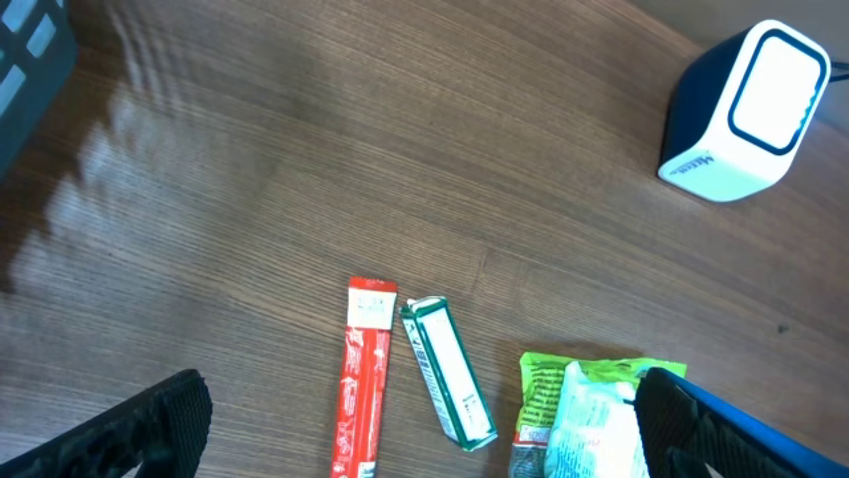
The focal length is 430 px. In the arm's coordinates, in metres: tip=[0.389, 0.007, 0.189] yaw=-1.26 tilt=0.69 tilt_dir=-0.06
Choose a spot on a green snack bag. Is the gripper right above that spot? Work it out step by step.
Green snack bag: pixel (544, 367)
Where the gripper would land: (336, 342)
Error right in the picture ~ 0.146 m
Error up in the picture ~ -0.017 m
Picture right, in the arm's axes = (cos(yaw), sin(yaw)) = (cos(-1.26), sin(-1.26)) = (0.306, -0.952)
Picture up, in the arm's axes = (-sin(yaw), cos(yaw)) = (0.952, 0.306)
Move = error right * picture right + error up * picture up = 0.146 * (0.306, -0.952) + (-0.017) * (0.952, 0.306) = (0.028, -0.144) m
Goal = tip + move = (0.389, 0.007) + (0.028, -0.144) = (0.417, -0.137) m
Length of the move = sqrt(0.028**2 + (-0.144)**2) = 0.147 m
Lined up (within 0.02 m)? 0.147 >= 0.02, so no
